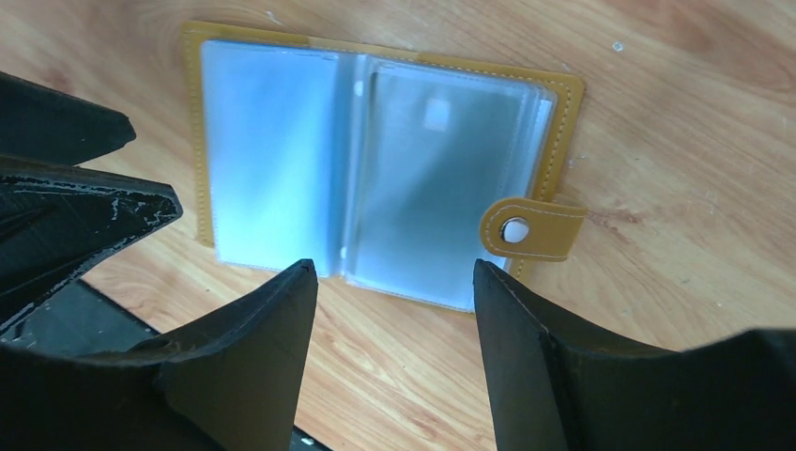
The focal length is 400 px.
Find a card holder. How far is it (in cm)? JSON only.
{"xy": [376, 155], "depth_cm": 15.8}
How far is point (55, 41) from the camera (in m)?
0.191
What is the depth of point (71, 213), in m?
0.113
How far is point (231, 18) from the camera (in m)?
0.163
